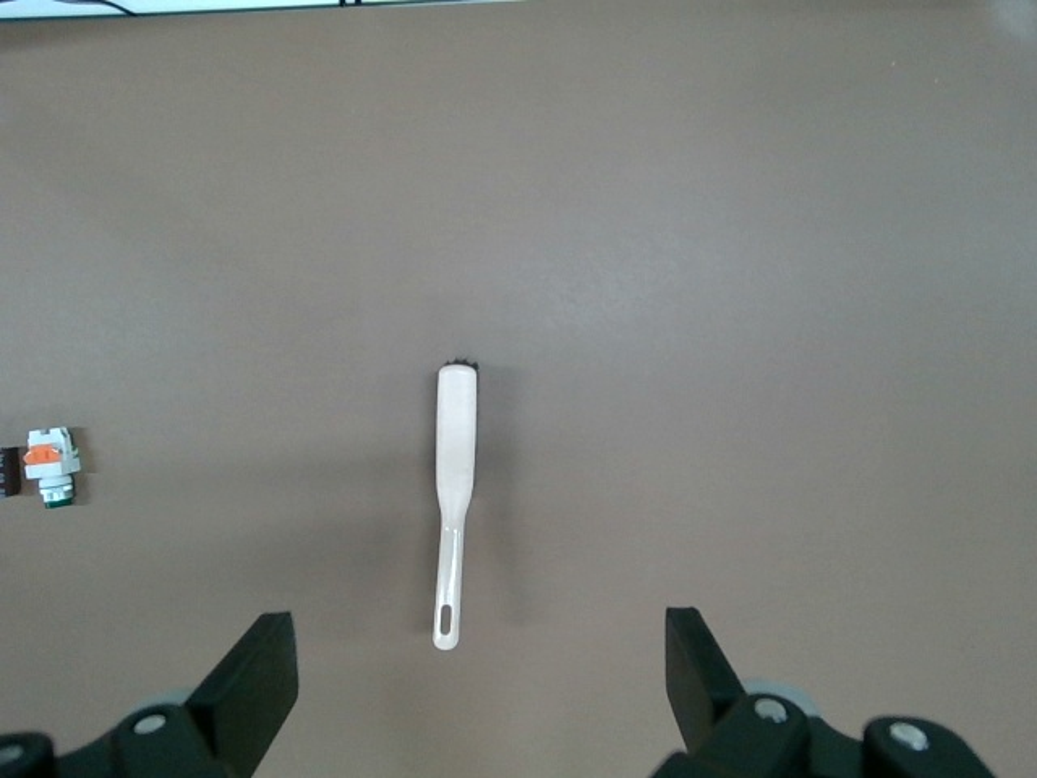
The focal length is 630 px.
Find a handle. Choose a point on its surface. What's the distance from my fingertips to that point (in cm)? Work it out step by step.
Where the fingertips would meet: at (481, 619), depth ≈ 16.4 cm
Handle: at (451, 538), depth ≈ 62.0 cm
Forward = object depth − fingertip depth = 62.0 − 16.4 = 45.6 cm
Right of the fingertips ≈ -6.0 cm
Down from the fingertips ≈ 8.6 cm
Straight-line distance = √(forward² + right² + down²) = √(45.6² + (-6.0)² + 8.6²) = 46.8 cm
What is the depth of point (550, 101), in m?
0.650
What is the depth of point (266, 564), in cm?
68.1
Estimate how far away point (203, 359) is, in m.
0.667
